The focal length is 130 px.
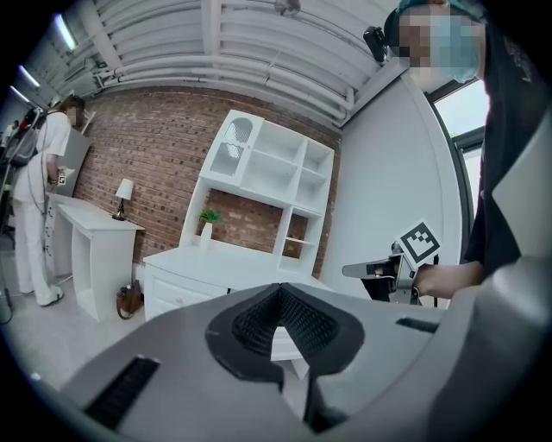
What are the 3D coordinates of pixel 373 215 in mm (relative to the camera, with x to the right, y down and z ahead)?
(788, -39, 936)

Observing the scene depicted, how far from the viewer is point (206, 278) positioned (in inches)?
20.00

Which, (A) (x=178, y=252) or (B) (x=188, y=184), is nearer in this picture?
(A) (x=178, y=252)

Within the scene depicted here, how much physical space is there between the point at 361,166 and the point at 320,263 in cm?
114.8

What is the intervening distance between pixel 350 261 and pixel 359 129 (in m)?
1.55

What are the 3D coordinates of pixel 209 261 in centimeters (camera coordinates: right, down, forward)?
(-42.4, 25.3, 72.8)

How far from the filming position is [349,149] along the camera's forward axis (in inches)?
55.06

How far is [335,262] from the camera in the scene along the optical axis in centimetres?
122.1

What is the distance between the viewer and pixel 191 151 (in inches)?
43.18

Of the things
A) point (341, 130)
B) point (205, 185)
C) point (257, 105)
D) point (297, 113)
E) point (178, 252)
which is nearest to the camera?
point (178, 252)

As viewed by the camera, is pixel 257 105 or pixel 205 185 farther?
pixel 257 105

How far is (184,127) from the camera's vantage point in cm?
106.7

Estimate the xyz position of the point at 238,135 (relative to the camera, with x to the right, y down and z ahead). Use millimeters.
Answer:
(-314, -672, 902)

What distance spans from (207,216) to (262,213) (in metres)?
0.51

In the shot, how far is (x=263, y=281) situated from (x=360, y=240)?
0.88 m

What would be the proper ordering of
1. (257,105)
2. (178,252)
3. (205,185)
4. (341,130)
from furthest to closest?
(341,130) > (257,105) > (205,185) > (178,252)

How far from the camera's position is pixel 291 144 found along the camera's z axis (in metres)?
1.20

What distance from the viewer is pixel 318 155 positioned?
4.105 feet

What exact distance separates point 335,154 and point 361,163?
0.48 metres

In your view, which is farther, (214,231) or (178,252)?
(214,231)

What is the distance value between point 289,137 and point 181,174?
110.1 cm

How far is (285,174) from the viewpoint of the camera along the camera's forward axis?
121.8 cm

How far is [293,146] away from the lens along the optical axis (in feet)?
3.99
